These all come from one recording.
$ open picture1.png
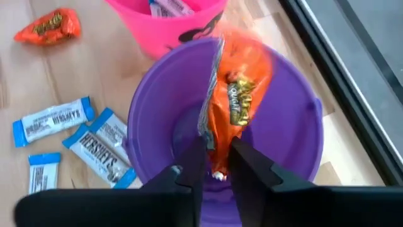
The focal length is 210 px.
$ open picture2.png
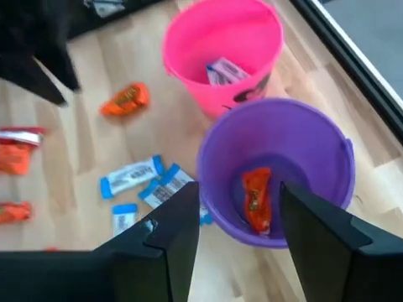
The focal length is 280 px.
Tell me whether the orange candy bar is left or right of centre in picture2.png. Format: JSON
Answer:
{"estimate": "left"}
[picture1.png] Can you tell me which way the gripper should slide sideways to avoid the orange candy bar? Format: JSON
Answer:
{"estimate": "right"}
